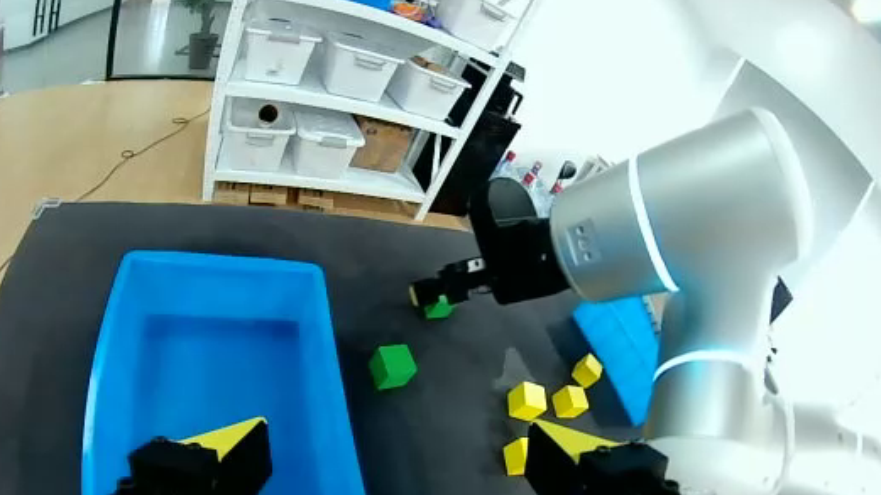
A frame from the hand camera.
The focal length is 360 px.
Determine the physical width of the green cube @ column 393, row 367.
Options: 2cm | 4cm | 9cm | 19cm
4cm

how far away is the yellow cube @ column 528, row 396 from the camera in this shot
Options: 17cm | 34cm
34cm

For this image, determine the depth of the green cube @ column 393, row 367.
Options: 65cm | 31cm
31cm

